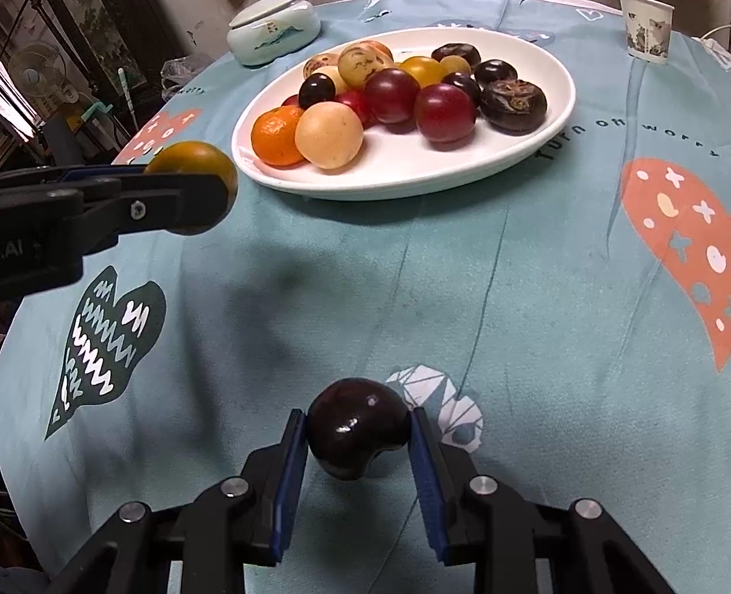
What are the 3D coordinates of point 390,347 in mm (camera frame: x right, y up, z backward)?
(11, -23, -158)

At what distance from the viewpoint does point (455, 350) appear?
149 millimetres

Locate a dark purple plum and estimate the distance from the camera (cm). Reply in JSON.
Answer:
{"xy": [357, 425], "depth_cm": 10.5}

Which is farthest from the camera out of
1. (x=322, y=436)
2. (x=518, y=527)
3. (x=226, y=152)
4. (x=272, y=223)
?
(x=226, y=152)

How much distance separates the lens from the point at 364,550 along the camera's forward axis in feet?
0.375

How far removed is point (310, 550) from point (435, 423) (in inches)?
2.96

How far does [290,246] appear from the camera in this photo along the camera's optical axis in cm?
20.3

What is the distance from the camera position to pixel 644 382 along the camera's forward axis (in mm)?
117

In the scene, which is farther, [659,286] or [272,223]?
[272,223]

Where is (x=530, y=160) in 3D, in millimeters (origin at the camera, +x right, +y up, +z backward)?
(101, 86, -192)

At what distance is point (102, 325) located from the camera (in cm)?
22.2

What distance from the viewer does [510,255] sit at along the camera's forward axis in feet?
0.536

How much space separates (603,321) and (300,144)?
0.194 m

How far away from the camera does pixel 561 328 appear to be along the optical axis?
5.52 inches

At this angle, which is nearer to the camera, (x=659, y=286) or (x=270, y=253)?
(x=659, y=286)

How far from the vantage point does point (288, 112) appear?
21.3 centimetres

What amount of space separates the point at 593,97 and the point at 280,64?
358 millimetres

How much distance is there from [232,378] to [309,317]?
51 millimetres
